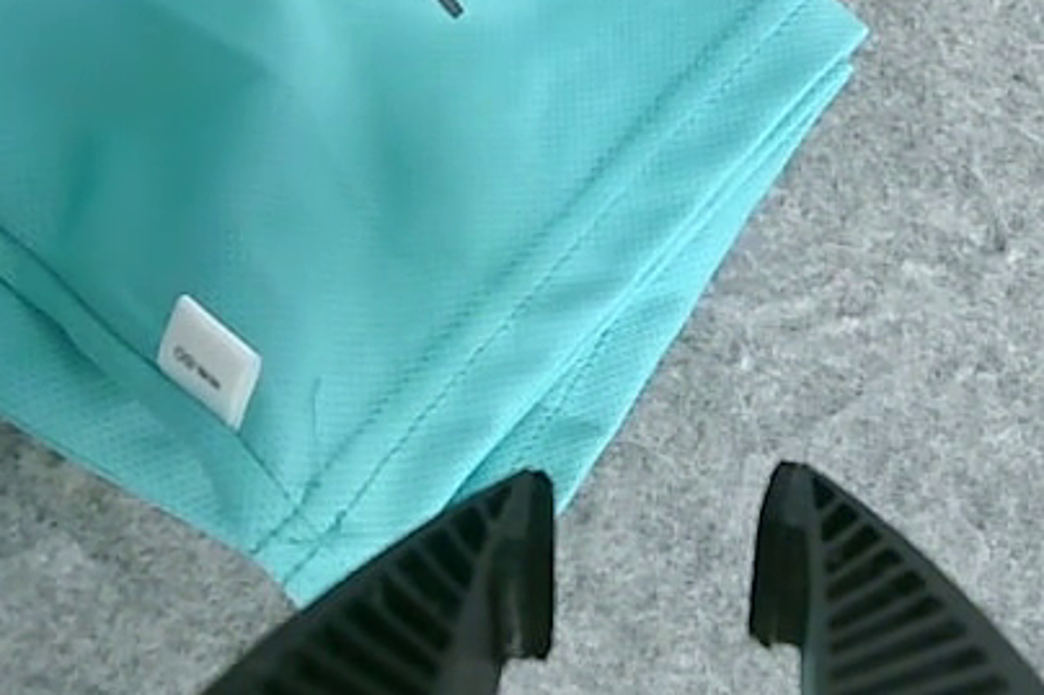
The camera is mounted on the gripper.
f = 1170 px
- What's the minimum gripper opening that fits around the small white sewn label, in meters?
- 0.011 metres
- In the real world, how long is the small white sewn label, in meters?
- 0.016 metres
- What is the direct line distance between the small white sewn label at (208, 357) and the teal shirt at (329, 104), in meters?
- 0.045 metres
